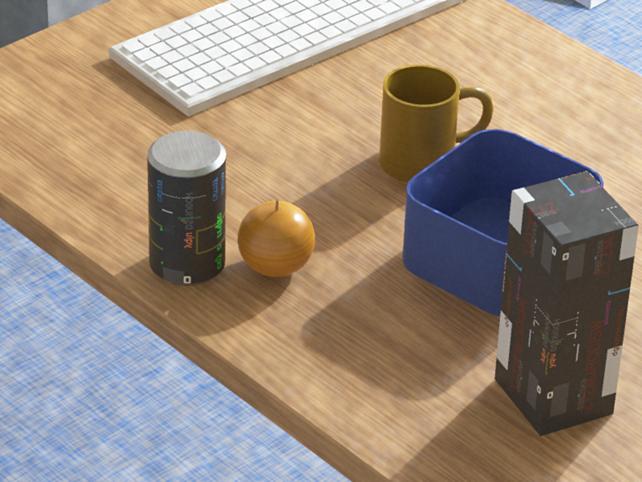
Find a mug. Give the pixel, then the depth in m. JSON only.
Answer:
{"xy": [423, 118], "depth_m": 2.147}

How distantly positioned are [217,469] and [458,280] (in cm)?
120.2

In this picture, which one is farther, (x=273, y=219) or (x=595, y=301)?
(x=273, y=219)

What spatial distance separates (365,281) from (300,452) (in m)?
1.178

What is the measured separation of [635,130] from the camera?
7.443 feet

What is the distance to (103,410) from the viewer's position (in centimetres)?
327.9

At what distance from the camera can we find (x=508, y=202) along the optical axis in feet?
7.102

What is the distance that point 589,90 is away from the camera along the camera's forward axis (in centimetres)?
232.2

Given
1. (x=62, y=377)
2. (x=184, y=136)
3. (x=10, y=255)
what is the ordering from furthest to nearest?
(x=10, y=255) > (x=62, y=377) > (x=184, y=136)

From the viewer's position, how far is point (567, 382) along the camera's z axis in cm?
189.3

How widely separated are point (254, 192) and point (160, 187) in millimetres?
186

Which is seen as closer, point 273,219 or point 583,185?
point 583,185

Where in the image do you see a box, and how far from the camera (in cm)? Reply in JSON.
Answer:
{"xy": [564, 301], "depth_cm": 183.7}

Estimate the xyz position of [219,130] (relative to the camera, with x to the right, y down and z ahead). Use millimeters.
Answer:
(-96, -104, 2249)

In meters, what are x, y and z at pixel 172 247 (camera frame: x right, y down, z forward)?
(-0.126, 0.006, 2.032)

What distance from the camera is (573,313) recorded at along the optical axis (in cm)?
184.9

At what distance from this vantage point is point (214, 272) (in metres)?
2.060

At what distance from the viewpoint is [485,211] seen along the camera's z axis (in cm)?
215.3

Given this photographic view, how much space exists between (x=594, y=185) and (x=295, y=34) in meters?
0.570
